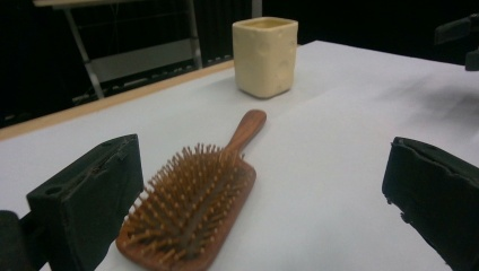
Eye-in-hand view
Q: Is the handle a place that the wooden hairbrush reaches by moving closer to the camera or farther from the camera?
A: farther
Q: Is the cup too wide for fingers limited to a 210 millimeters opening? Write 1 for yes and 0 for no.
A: 0
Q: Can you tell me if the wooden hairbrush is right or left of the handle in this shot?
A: left
